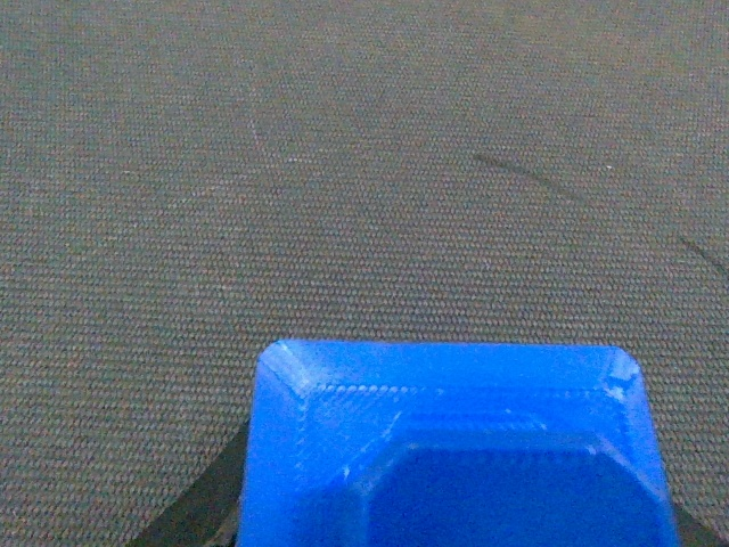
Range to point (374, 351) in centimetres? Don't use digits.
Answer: Seven centimetres
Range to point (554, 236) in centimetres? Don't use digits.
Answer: Fifteen centimetres
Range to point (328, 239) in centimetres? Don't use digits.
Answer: Fourteen centimetres
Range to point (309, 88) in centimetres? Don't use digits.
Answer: Seventeen centimetres
